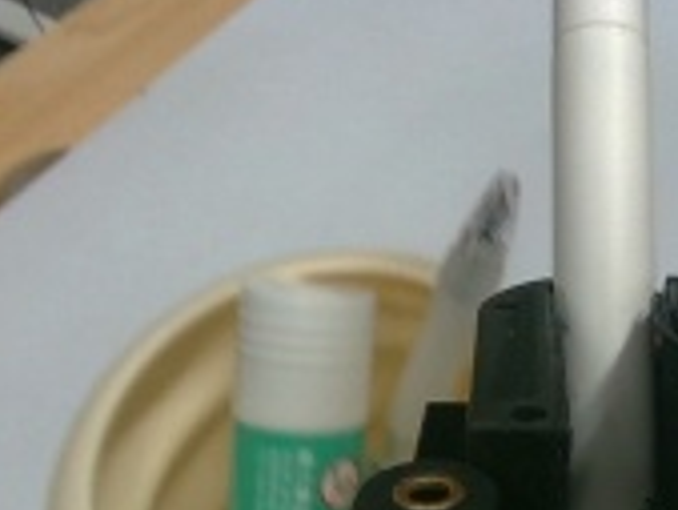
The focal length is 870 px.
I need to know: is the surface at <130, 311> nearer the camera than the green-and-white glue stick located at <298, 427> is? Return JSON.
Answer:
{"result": false}
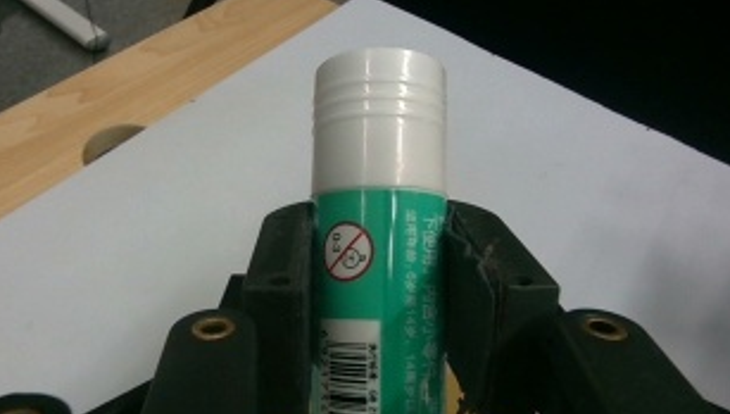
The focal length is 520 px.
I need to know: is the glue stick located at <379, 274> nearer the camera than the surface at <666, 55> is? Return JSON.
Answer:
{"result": true}
